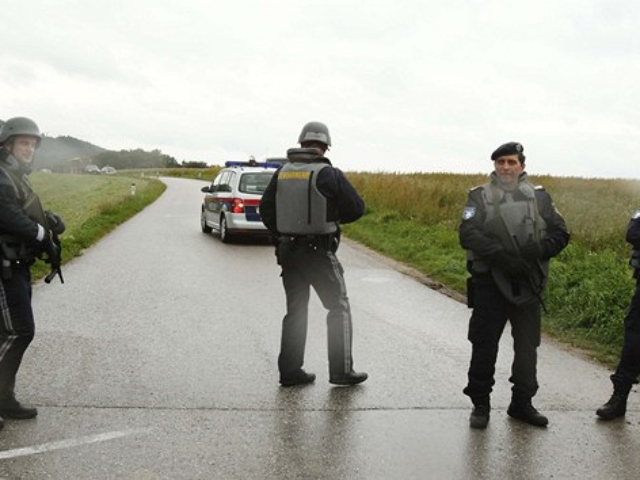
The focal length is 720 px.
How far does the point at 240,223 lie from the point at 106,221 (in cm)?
588

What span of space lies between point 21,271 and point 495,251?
308cm

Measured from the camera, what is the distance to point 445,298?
9.55m

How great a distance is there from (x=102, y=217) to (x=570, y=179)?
20.9 m

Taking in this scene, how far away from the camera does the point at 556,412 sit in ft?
16.6

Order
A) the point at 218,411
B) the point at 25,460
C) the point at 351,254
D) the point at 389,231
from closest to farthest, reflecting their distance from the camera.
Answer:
the point at 25,460 → the point at 218,411 → the point at 351,254 → the point at 389,231

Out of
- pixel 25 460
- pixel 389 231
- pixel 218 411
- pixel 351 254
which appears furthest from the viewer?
pixel 389 231

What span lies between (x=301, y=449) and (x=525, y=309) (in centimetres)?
182

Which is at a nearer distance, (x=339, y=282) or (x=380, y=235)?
(x=339, y=282)

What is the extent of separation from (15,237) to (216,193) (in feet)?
39.4

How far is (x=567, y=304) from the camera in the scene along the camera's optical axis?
8.29 m

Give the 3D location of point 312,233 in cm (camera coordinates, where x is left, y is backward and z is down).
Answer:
(6, -543, -5)

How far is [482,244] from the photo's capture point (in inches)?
187

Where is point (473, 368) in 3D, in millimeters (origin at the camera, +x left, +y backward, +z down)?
(-1052, -4908, 876)

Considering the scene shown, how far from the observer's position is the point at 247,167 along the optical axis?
1612 cm

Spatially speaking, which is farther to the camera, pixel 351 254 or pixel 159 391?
pixel 351 254

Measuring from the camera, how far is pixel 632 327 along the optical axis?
517 cm

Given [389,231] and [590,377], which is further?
[389,231]

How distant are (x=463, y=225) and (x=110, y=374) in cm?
297

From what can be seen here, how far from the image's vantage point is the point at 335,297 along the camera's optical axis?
5.55 m

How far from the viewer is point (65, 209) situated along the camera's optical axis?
91.7ft

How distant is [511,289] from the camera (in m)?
4.81

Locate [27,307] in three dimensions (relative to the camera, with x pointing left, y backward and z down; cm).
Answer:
(189, -467, 43)
